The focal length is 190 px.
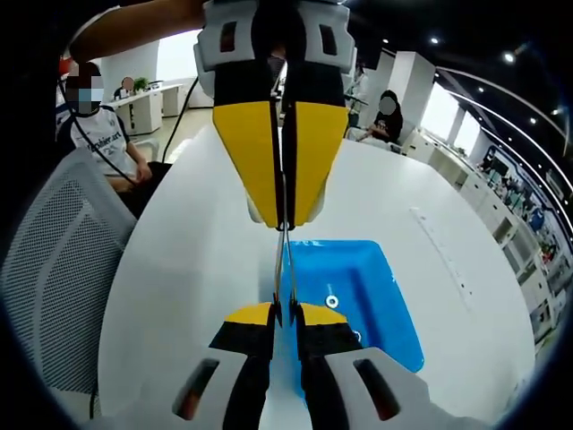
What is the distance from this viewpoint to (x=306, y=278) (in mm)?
224

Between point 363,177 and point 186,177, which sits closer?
point 186,177

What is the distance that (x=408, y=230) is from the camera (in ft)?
1.12

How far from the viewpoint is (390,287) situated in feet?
0.59

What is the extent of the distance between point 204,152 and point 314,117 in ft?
1.46

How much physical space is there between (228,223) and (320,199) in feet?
0.72

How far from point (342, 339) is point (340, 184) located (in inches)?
15.23

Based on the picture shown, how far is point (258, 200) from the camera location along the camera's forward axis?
67 millimetres

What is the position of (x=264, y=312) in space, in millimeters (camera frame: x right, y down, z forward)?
(-13, 49, 90)

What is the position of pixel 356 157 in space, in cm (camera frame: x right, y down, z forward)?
(22.6, -20.5, 57.9)

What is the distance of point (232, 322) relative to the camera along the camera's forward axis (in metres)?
0.08

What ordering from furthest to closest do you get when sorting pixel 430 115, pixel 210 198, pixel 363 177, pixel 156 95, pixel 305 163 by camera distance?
pixel 430 115 > pixel 156 95 > pixel 363 177 > pixel 210 198 > pixel 305 163

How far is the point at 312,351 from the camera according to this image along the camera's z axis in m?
0.06

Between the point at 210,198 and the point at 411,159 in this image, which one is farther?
the point at 411,159

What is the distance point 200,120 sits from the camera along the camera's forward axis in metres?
2.88

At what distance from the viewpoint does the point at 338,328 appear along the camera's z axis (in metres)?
0.07
